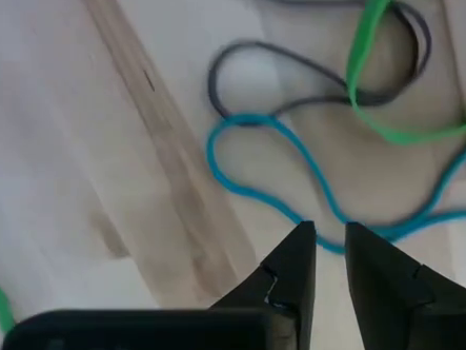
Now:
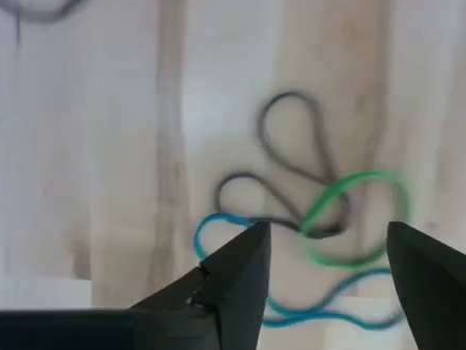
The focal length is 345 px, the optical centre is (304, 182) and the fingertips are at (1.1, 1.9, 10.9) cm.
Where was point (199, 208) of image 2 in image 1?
[198, 120]
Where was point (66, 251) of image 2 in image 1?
[92, 228]
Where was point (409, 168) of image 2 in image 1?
out of view
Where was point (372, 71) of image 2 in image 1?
out of view
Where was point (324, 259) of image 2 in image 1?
[406, 133]
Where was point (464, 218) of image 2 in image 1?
out of view
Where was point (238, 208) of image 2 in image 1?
[246, 100]
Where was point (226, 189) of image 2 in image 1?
[221, 79]
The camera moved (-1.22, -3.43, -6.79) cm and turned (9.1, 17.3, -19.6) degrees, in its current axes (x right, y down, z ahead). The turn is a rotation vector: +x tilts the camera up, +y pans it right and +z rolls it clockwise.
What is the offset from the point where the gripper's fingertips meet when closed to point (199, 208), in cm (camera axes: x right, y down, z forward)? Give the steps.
Same point in image 1: (198, 120)
Lens distortion: small
Corrected for the turn = (198, 120) rotated by (-9.1, -17.3, 19.6) degrees = (97, 115)
Shift in x = 97 - 199 = -102 px
Pixels from centre = 97 - 304 = -207 px
Depth = (focal length * move right - pixels from centre * move ahead) / shift = (345 * (-1.22) - (-207) * (-6.79)) / (-102) = (-420.9 - 1405.53) / (-102) = -1826.43 / (-102) = 17.9 cm
Right of the camera = (x - centre x) * depth / focal length = (199 - 304) * 17.9 / 345 = -5.4 cm
Down from the camera = (y - centre y) * depth / focal length = (208 - 182) * 17.9 / 345 = 1.3 cm
Offset = (right, down, depth) - fingertips = (-5.4, 1.3, 17.9) - (1.1, 1.9, 10.9) = (-6.5, -0.6, 7.0) cm
Would closing now pinch that exact spot? no
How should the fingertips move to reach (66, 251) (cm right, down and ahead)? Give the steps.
Same point in image 1: (92, 228)
Lens distortion: small
Corrected for the turn = (92, 228) rotated by (-9.1, -17.3, 19.6) degrees = (-112, 186)
Shift in x = -112 - 66 = -178 px
Pixels from centre = -112 - 304 = -416 px
Depth = (focal length * move right - pixels from centre * move ahead) / shift = (345 * (-1.22) - (-416) * (-6.79)) / (-178) = (-420.9 - 2824.64) / (-178) = -3245.54 / (-178) = 18.2 cm
Right of the camera ~ -12.7 cm
Down from the camera ~ 3.7 cm
Offset = (right, down, depth) - fingertips = (-12.7, 3.7, 18.2) - (1.1, 1.9, 10.9) = (-13.8, 1.8, 7.3) cm
Would closing now pinch that exact spot? no
